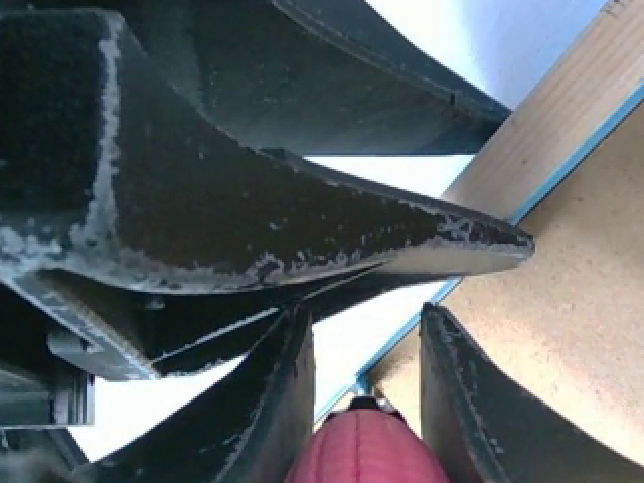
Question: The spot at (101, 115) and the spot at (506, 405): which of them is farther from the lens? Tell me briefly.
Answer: The spot at (506, 405).

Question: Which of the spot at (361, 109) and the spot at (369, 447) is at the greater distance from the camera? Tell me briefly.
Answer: The spot at (361, 109).

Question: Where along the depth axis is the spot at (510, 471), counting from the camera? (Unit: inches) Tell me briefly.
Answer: Approximately 2.9 inches.

